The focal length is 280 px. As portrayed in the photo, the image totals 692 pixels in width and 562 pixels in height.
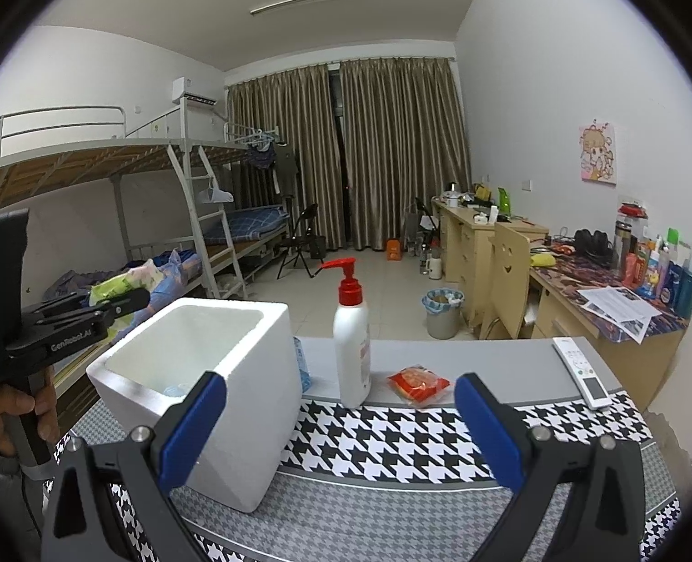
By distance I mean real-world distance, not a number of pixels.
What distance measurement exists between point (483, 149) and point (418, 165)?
98.1 centimetres

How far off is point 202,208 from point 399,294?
2682mm

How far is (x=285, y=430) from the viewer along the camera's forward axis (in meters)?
0.284

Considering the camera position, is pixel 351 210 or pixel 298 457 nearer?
pixel 298 457

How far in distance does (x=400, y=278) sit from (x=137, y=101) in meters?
3.463

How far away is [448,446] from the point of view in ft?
0.894

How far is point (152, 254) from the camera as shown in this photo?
2097mm

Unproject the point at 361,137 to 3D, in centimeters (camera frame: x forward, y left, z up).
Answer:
(335.8, -21.5, 190.4)

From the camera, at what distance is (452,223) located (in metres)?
2.348

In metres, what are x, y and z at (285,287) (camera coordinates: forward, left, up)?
(2.798, 0.612, -0.067)

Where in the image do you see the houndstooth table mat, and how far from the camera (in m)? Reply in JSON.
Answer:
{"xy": [385, 444], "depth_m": 0.290}

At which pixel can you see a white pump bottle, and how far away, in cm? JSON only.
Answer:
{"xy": [352, 340], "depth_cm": 31.2}

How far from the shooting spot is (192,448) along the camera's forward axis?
0.233 feet

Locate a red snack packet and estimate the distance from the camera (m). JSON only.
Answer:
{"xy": [419, 385], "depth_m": 0.352}

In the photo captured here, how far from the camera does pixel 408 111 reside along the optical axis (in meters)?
3.125

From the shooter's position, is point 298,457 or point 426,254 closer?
point 298,457

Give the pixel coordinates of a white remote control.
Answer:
(583, 371)

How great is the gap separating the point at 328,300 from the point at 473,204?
67.99 inches

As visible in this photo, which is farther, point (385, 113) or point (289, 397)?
point (385, 113)

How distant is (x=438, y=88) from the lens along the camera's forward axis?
2.920 m

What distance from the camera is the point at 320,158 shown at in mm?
3551
